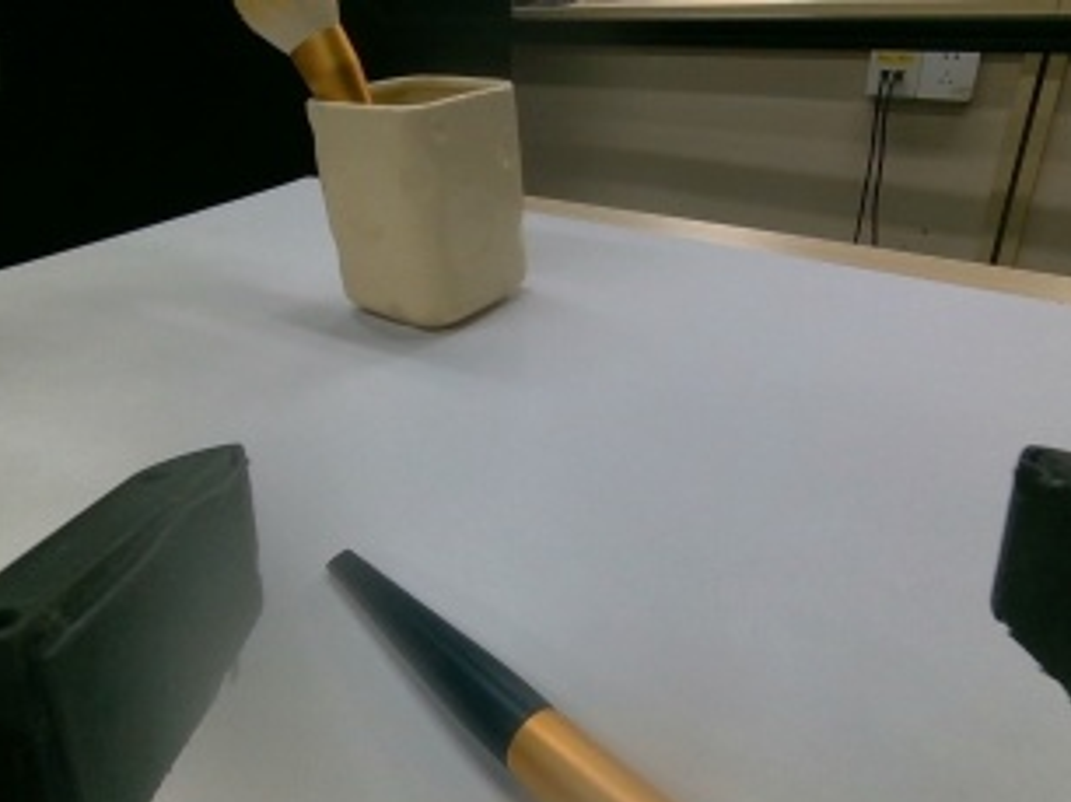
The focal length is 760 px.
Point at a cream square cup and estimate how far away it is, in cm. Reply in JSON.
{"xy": [418, 148], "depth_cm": 33.4}
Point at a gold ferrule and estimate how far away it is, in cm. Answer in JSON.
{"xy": [596, 796], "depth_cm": 15.0}
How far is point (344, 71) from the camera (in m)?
0.352
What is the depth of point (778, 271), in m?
0.429
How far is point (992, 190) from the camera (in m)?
1.293
